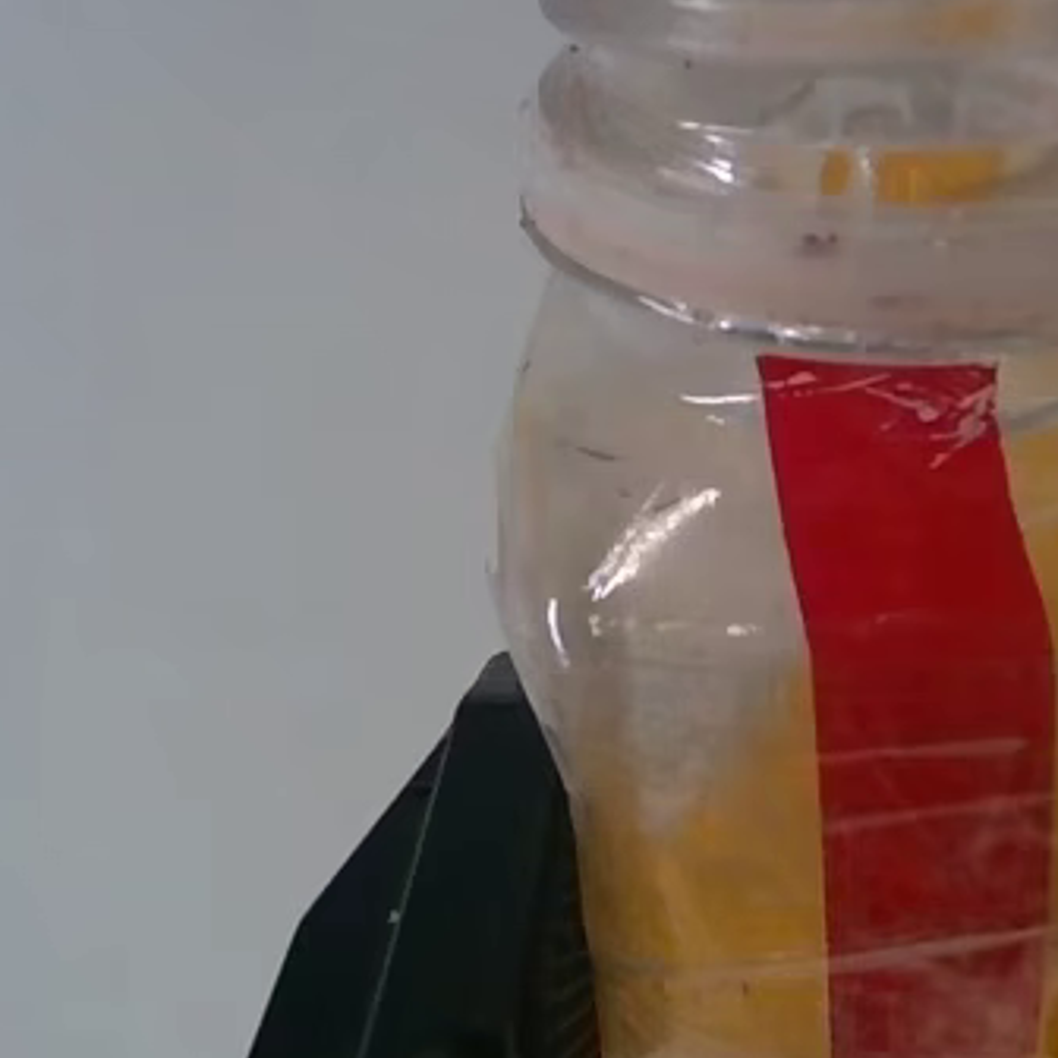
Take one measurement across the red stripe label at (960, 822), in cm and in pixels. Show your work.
Actual size ~ 1.1 cm
Endpoints: (824, 832), (1050, 817)
Size in pixels = sqrt((1050 - 824)**2 + (832 - 817)**2) = 226 px
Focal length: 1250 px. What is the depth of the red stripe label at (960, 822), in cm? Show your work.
Distance from the camera = focal length * actual size / size in pixels = 1250 * 1.1 / 226 = 6.1 cm
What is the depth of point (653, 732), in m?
0.063
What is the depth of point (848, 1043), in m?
0.068
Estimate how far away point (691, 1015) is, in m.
0.069
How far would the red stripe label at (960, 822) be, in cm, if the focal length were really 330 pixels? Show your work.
Distance from the camera = focal length * actual size / size in pixels = 330 * 1.1 / 226 = 1.6 cm
